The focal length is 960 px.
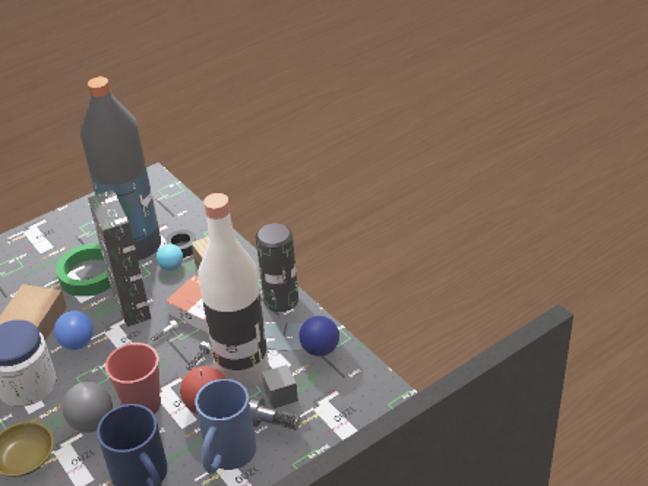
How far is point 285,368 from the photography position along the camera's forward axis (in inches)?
51.16

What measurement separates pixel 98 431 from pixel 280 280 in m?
0.35

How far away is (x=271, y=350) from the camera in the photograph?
137.5cm

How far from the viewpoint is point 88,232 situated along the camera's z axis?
1605mm

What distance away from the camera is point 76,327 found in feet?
4.46

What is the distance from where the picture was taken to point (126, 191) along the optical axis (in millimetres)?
1451

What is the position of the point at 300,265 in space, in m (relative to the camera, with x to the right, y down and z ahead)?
(-0.066, 0.064, 2.708)

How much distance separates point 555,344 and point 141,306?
656 millimetres

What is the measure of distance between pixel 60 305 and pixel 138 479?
37.4 centimetres

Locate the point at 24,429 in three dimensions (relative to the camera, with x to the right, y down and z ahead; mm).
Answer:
(-403, 252, 1266)

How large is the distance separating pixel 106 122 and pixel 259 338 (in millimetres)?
398

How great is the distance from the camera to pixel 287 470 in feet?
3.99

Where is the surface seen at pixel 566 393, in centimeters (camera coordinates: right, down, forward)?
(56.5, 35.0, 231.9)

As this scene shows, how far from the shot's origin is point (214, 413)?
1.24m

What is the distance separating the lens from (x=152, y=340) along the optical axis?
4.563 ft

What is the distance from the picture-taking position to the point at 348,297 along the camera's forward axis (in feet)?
8.53

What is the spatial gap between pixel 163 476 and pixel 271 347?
25.8cm

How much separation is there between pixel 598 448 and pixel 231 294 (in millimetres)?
1282
